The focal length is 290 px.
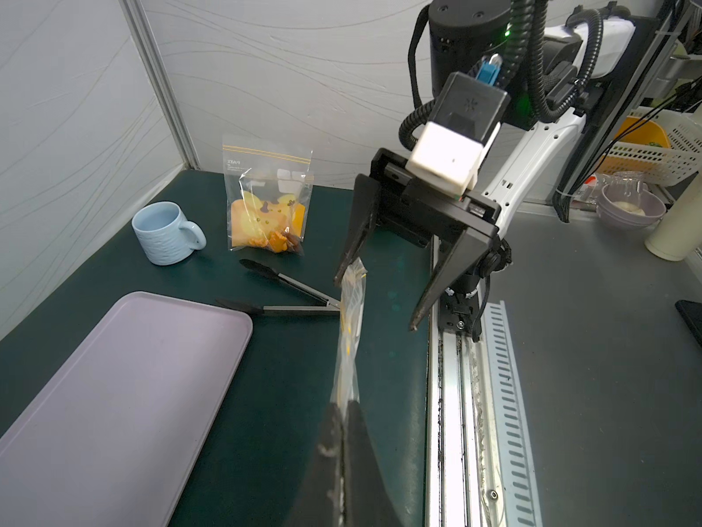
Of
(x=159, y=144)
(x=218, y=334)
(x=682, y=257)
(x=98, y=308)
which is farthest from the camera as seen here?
(x=159, y=144)

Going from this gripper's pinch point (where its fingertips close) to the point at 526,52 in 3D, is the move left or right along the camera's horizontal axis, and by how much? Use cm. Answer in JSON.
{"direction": "right", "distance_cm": 12.5}

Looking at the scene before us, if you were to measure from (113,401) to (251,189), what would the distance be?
0.399 meters

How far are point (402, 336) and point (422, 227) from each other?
1.004ft

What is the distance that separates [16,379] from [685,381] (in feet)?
3.365

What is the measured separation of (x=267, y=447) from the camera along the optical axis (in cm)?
40.0

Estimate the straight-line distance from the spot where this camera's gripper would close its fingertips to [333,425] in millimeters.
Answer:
15

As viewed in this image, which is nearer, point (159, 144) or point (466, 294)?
point (466, 294)

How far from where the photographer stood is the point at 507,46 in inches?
7.60

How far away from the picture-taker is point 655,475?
15.44 inches

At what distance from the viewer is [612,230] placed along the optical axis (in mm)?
683

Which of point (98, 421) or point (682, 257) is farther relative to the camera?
point (682, 257)

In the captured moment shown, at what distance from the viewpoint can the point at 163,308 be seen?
0.534 meters

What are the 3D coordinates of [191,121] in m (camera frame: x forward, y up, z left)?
(0.809, 0.375, 0.454)

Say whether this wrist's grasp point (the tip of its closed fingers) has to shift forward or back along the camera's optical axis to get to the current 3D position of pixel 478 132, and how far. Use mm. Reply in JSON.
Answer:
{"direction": "forward", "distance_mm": 71}

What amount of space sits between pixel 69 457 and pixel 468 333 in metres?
0.594

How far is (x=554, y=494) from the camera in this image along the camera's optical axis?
37.8 centimetres

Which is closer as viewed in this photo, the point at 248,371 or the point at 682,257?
the point at 248,371

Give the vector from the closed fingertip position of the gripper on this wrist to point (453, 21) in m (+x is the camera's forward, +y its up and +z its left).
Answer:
(0.108, 0.206, -0.075)

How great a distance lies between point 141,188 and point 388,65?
669mm

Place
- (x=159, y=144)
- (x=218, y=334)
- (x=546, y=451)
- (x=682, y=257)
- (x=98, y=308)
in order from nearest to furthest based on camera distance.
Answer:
(x=546, y=451), (x=218, y=334), (x=98, y=308), (x=682, y=257), (x=159, y=144)

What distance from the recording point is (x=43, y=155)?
0.520 metres

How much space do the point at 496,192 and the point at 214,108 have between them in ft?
2.373

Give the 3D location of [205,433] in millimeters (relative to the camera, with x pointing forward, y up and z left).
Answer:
(402, -216, 199)

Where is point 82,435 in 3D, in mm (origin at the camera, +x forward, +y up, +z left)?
(400, -221, 370)

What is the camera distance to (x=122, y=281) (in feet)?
1.889

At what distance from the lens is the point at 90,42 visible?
56.9 centimetres
